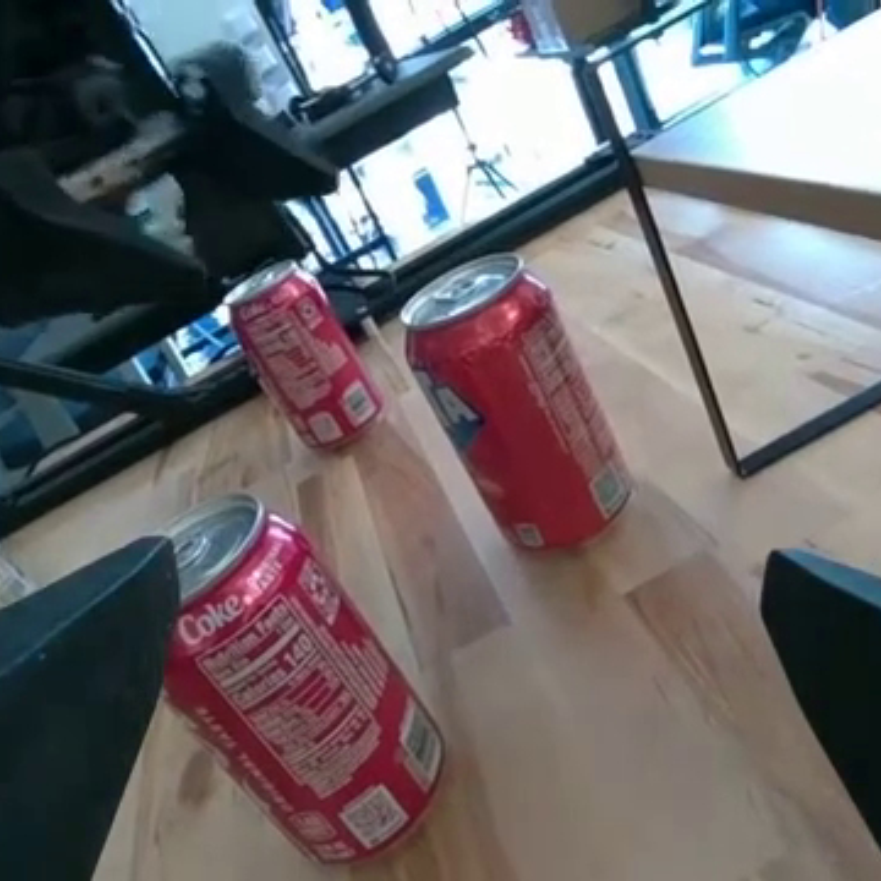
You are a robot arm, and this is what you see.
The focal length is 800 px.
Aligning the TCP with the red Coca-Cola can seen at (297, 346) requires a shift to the left.
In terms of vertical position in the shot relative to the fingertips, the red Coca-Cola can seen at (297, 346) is further up.
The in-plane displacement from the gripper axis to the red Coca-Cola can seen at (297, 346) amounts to 3 inches to the left and 3 inches down.
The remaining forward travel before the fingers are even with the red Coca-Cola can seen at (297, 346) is 16 inches.
